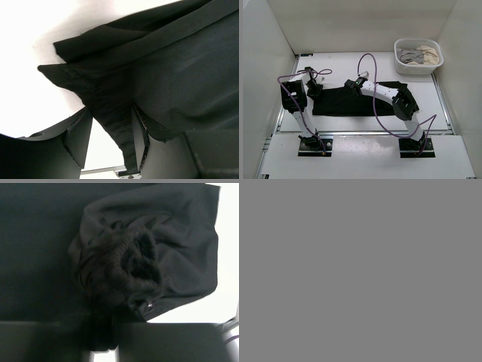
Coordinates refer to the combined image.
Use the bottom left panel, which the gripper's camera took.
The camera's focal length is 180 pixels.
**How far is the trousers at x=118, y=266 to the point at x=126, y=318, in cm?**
Approximately 4.8 cm

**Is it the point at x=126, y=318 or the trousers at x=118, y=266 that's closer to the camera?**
The point at x=126, y=318

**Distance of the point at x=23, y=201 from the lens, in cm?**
Approximately 16.5 cm

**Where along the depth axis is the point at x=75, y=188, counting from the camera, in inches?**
Approximately 7.5 in

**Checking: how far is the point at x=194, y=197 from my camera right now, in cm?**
Approximately 27.9 cm

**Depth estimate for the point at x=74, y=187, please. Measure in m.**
Approximately 0.190 m

